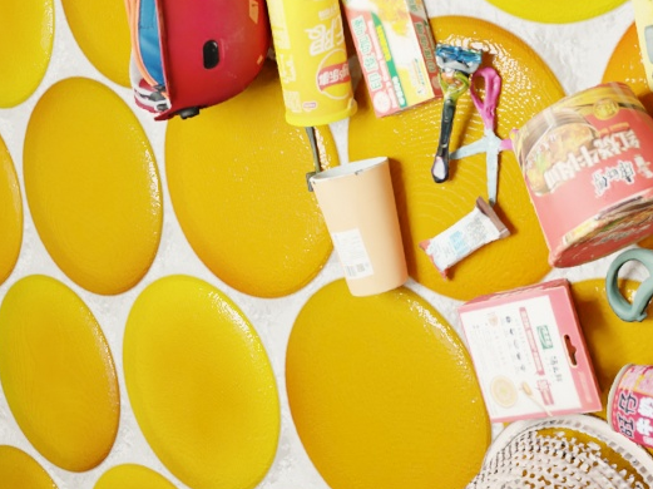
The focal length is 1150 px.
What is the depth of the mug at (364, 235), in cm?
112.2
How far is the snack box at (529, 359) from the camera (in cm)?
103.6
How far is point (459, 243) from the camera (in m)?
1.067
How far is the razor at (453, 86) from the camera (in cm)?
105.4
